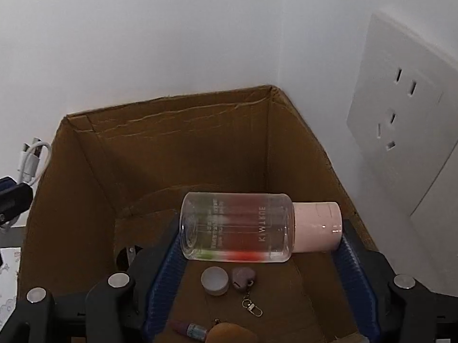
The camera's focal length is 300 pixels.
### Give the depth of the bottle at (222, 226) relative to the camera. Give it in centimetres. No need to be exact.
Approximately 10 centimetres.

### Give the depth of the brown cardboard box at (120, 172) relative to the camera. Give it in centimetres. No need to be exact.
Approximately 38 centimetres.

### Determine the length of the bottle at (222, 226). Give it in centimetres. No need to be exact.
Approximately 6 centimetres.

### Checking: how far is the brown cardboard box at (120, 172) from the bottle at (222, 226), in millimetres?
Approximately 334 millimetres.

